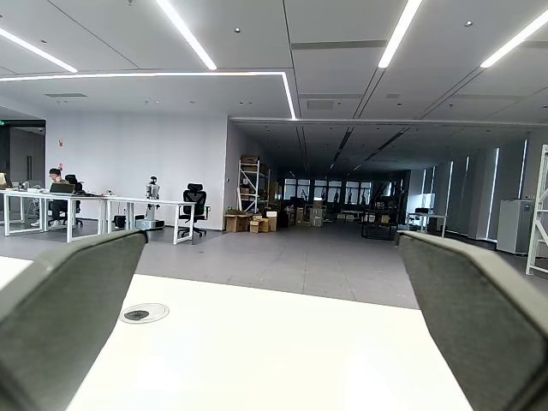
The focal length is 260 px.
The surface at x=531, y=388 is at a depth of 45 millimetres.
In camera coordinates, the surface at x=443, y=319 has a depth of 70 millimetres.
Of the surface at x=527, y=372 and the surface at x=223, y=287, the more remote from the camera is the surface at x=223, y=287.
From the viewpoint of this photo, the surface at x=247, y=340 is 301 millimetres away.
